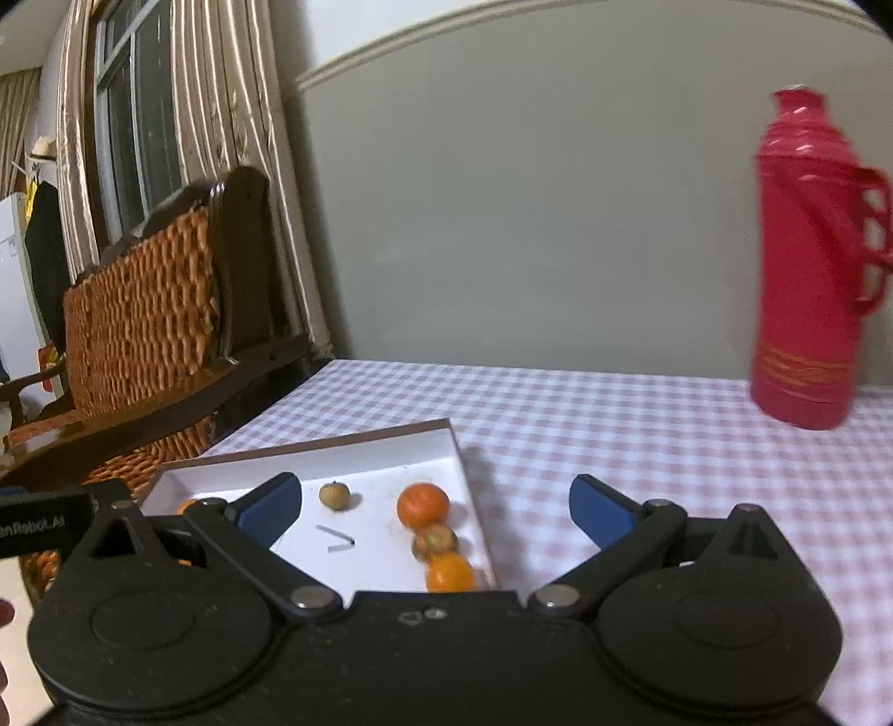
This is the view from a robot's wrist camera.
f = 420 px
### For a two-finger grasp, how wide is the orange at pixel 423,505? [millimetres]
roughly 42 millimetres

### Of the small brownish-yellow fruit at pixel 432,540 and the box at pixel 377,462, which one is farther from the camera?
It would be the box.

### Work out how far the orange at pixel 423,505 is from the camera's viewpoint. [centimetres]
I'd say 31.1 centimetres.

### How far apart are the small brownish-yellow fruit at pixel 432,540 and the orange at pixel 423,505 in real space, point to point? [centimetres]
Roughly 3.2 centimetres.

